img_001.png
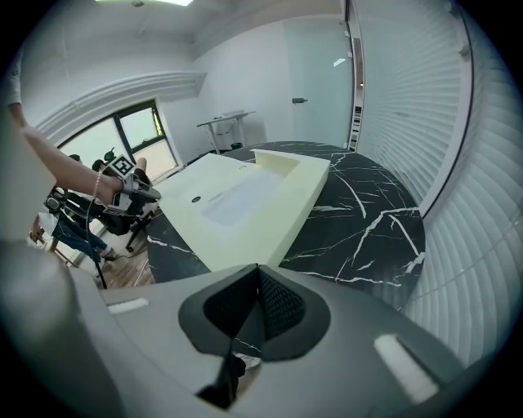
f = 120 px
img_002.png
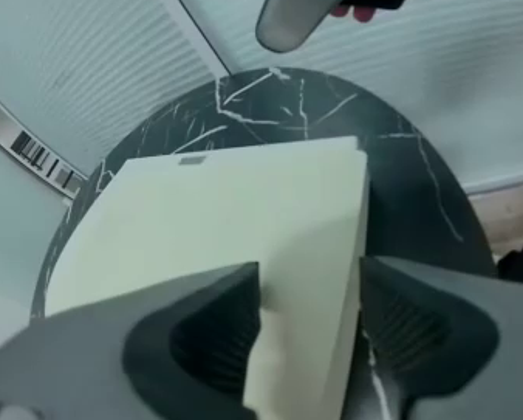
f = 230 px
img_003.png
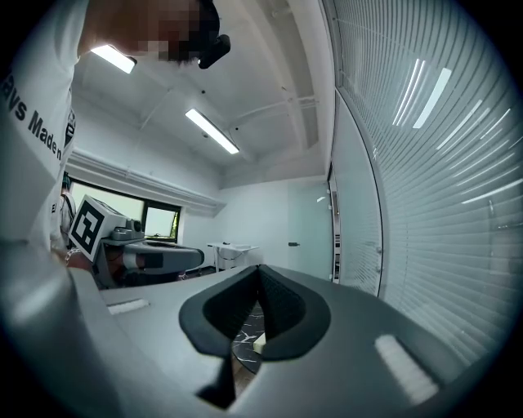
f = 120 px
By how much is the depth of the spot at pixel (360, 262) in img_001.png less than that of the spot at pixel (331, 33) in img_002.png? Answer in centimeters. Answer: 20.7
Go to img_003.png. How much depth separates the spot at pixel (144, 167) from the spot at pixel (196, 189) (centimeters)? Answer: 122.2
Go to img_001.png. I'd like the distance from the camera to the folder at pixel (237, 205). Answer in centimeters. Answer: 26.6
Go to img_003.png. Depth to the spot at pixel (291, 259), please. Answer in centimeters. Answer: 244.2
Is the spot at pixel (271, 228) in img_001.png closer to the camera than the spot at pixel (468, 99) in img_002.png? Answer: yep
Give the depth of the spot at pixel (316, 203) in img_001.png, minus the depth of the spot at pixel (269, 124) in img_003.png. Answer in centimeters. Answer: -221.5
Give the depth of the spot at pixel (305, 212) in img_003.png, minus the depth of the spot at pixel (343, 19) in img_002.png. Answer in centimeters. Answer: 222.5
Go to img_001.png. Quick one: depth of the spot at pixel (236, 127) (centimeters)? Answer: 255.5
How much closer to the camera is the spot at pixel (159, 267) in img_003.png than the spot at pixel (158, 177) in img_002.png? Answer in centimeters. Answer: 12.9
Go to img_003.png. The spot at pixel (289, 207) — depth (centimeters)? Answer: 271.6
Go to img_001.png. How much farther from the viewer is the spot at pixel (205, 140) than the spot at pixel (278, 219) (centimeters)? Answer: 287.7
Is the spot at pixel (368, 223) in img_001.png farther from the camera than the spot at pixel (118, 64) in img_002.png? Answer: nope
